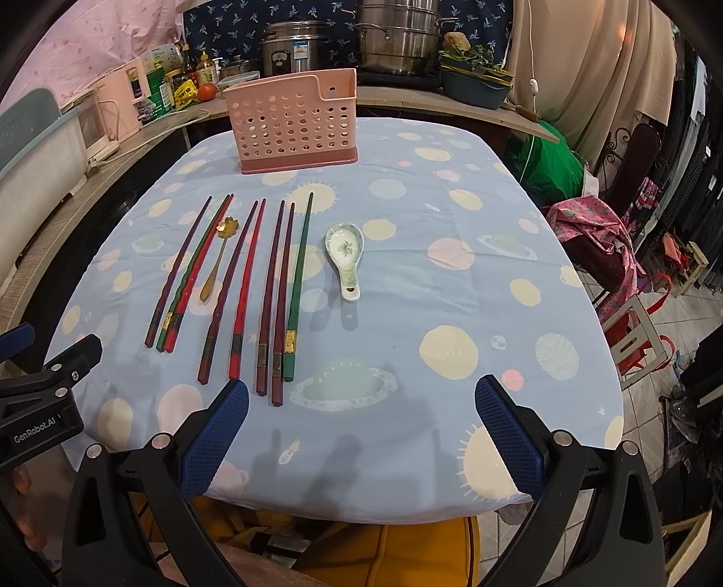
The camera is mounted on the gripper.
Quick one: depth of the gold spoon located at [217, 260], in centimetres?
Roughly 26.8 centimetres from the viewpoint.

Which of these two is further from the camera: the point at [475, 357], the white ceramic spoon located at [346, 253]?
The white ceramic spoon located at [346, 253] is deeper.

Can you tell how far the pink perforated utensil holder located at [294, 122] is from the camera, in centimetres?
Somewhere near 32.3 centimetres.

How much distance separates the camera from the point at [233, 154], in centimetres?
43.8 centimetres from the camera.

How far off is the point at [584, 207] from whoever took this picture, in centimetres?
About 74.2 centimetres.

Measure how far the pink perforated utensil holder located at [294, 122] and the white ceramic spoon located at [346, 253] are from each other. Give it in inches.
Straight line: 8.9 inches.

